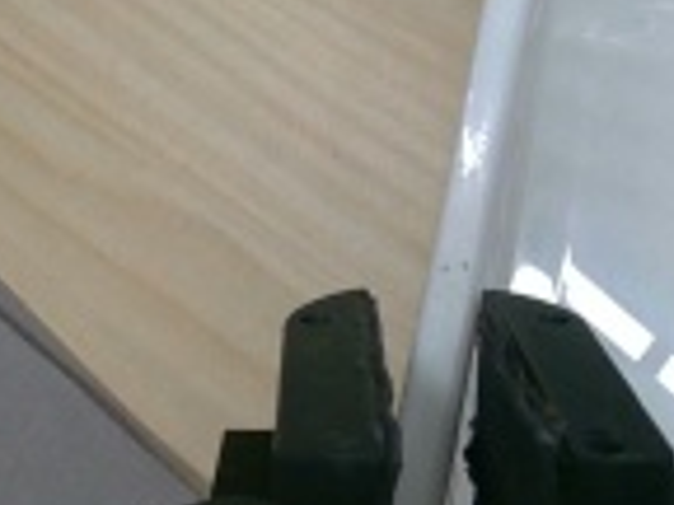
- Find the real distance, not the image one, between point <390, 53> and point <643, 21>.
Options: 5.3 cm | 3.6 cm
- 5.3 cm
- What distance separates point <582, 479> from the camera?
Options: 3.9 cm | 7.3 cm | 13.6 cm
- 7.3 cm
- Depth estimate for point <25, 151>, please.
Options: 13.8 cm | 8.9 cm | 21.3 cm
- 21.3 cm
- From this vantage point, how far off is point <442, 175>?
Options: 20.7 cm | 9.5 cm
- 20.7 cm
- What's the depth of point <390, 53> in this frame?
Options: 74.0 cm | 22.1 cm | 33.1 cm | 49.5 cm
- 22.1 cm
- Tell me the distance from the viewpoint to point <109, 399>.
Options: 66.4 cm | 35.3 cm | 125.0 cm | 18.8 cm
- 18.8 cm
